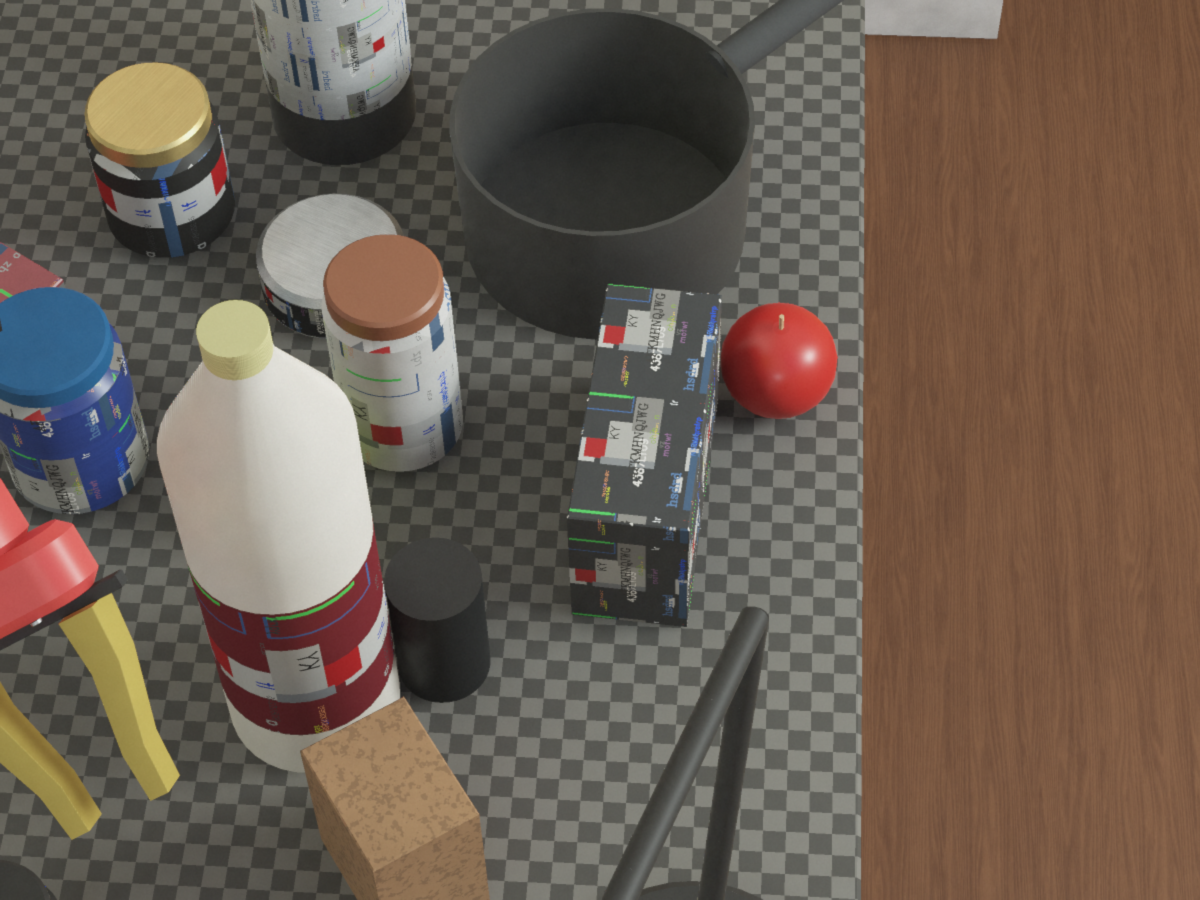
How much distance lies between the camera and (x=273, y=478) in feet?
3.519

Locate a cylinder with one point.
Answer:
(438, 619)

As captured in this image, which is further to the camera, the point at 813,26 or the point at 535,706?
the point at 813,26

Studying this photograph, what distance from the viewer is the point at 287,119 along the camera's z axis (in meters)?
1.487

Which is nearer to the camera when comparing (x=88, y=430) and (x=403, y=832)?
(x=403, y=832)

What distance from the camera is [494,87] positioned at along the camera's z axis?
1.449m

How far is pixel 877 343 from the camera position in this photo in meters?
2.448

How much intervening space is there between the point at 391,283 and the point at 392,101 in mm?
234

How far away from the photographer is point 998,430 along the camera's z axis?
238.6 centimetres

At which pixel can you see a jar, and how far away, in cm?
[159,160], 139.5 cm

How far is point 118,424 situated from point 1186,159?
1.545 meters

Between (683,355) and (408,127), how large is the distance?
0.998 feet

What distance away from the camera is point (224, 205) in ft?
4.780

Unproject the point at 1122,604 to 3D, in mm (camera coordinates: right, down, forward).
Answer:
(473, 140, 2273)

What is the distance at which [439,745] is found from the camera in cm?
127.9

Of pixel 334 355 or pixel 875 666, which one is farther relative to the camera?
pixel 875 666

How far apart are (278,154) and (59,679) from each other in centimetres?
37.2

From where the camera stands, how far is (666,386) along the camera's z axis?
1290 mm

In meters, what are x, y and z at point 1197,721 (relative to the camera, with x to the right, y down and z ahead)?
(0.525, 0.238, 2.204)
